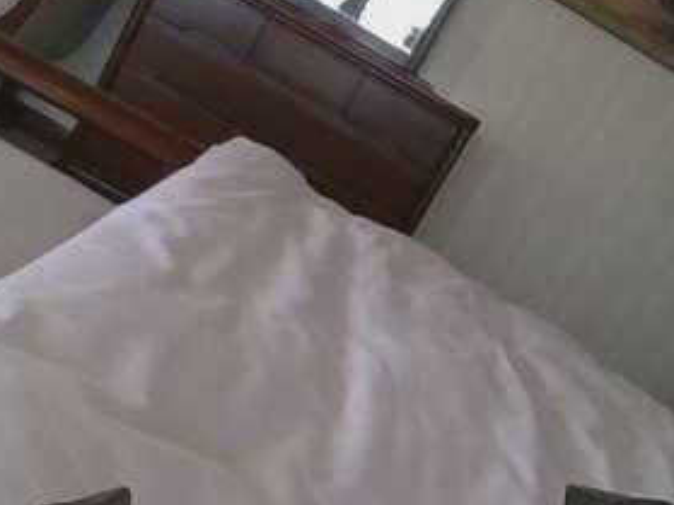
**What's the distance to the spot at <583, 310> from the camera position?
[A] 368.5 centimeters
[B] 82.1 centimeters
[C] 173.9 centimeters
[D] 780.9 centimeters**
A

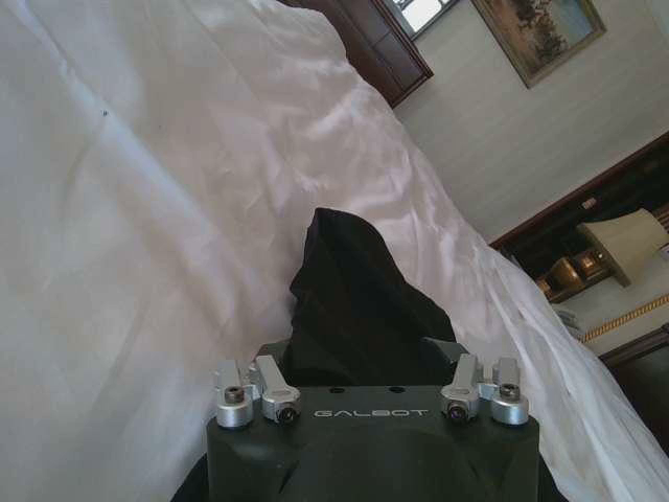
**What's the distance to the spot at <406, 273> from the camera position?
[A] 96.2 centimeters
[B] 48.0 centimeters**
B

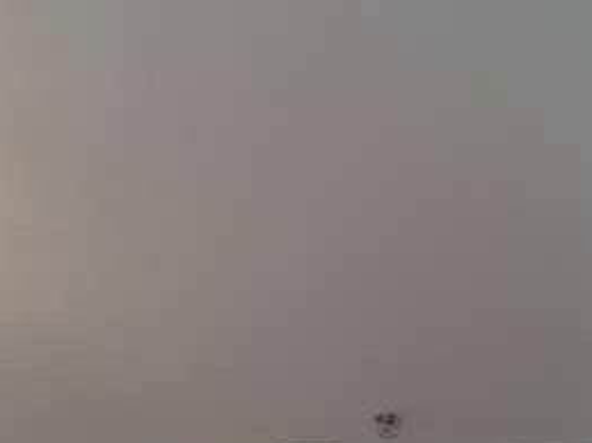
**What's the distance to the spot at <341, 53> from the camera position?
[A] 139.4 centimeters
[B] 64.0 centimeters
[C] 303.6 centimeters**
A

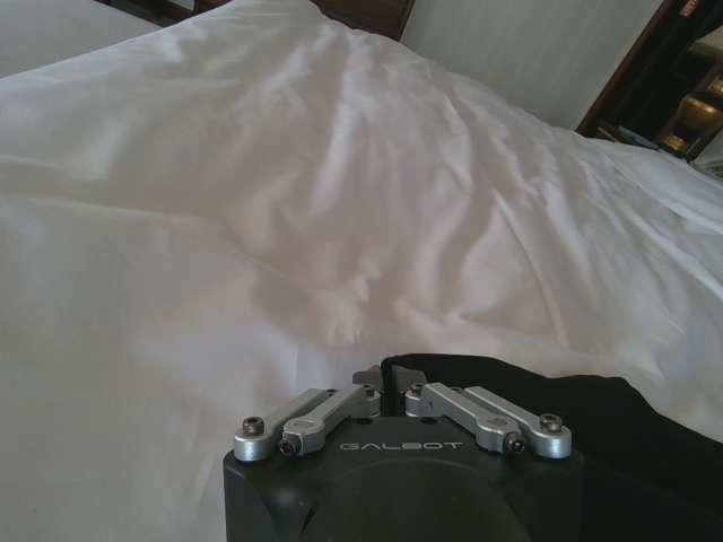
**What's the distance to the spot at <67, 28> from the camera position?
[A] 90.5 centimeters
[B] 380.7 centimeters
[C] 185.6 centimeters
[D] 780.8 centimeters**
A

